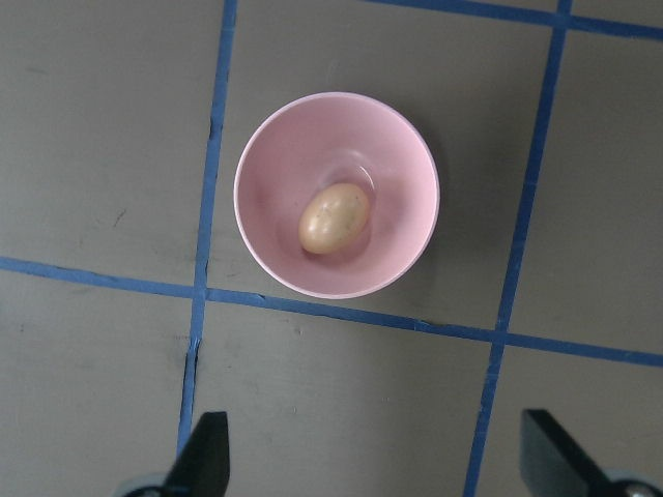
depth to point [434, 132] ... 35.7 centimetres.
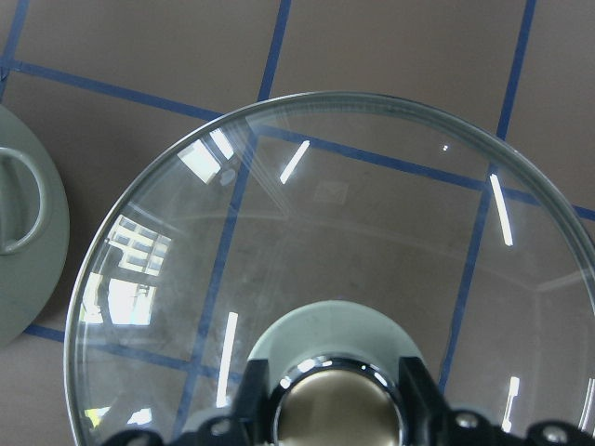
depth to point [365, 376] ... 13.6 centimetres.
